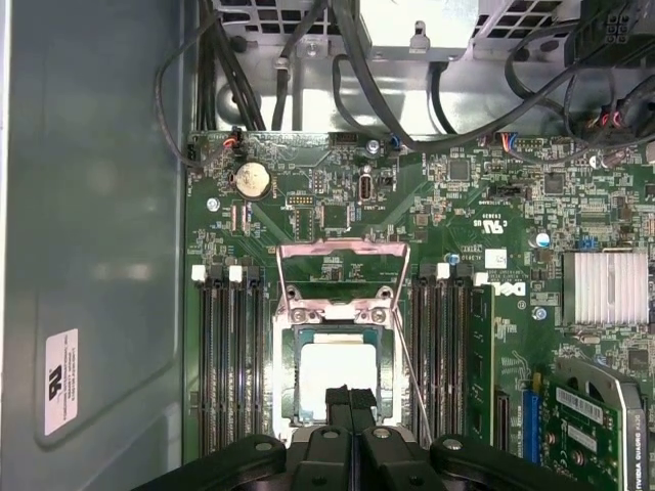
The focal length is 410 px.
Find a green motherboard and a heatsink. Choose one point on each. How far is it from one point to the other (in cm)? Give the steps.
Green motherboard: at (492, 229), depth ~ 24.6 cm
Heatsink: at (606, 283), depth ~ 23.7 cm
Offset across the image ~ 7.2 cm
Depth offset = 24.6 - 23.7 = 0.9 cm
Total distance = sqrt(offset across the image**2 + depth offset**2) = sqrt(7.2**2 + 0.9**2) = 7.3 cm
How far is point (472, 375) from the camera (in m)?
0.23
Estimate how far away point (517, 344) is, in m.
0.24
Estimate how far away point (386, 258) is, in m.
0.24
